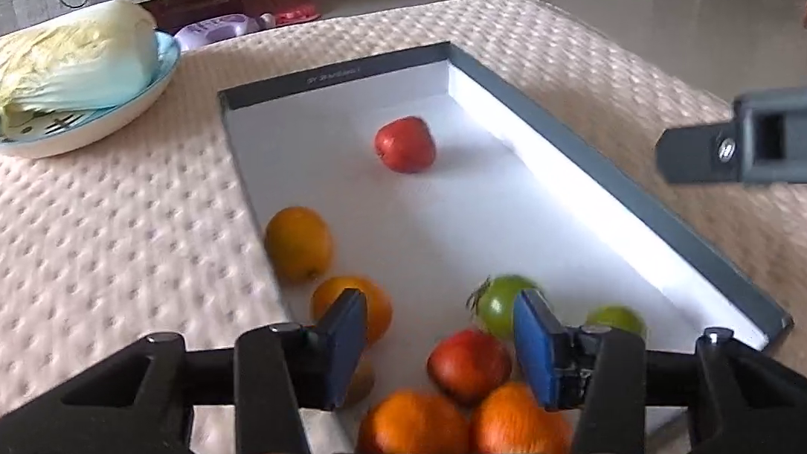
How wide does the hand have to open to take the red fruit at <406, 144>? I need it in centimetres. 3.3 centimetres
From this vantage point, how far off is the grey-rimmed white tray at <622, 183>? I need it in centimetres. 27.1 centimetres
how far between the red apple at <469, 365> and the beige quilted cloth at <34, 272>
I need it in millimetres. 254 millimetres
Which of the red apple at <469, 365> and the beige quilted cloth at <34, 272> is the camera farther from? the beige quilted cloth
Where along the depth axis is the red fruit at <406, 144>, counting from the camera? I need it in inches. 12.6 inches
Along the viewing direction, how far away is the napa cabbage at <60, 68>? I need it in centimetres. 34.8 centimetres
